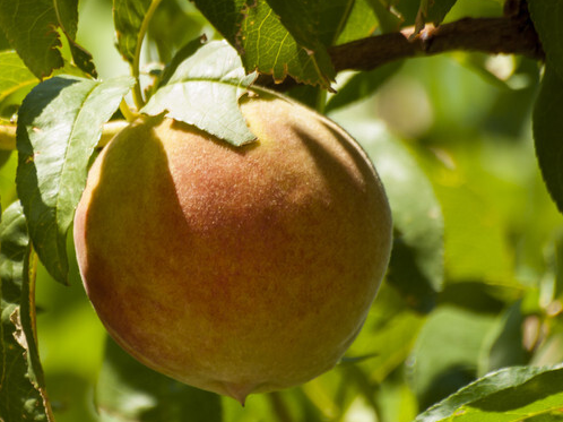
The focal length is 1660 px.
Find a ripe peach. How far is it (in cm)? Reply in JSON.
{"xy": [233, 247], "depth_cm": 37.0}
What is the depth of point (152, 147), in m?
0.383
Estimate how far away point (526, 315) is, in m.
0.539
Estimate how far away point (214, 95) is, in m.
0.379
